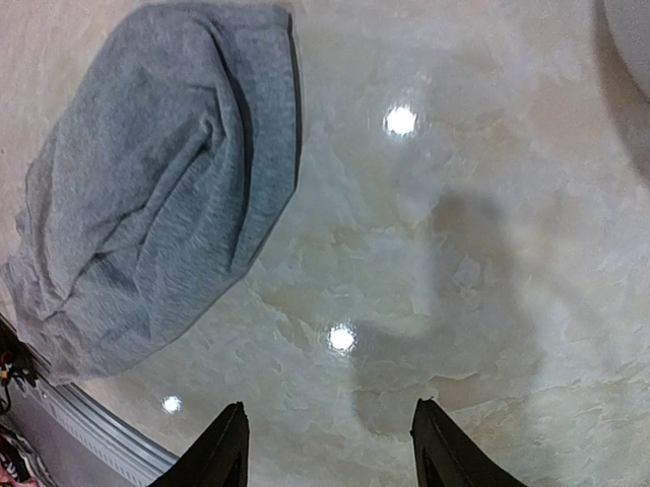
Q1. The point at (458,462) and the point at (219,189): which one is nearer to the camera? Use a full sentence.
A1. The nearer to the camera, of the point at (458,462) and the point at (219,189), is the point at (458,462).

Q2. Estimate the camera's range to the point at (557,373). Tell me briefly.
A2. The depth of the point at (557,373) is 6.8 in.

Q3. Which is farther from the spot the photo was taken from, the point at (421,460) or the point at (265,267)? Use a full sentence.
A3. When the point at (421,460) and the point at (265,267) are compared by camera distance, the farther is the point at (265,267).

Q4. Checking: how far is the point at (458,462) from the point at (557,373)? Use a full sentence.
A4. In the real scene, the point at (458,462) and the point at (557,373) are separated by 6.5 in, point to point.

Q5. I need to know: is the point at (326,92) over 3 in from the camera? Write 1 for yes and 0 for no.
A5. 1

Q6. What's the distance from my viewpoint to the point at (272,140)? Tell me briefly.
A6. The point at (272,140) is at a depth of 7.5 in.

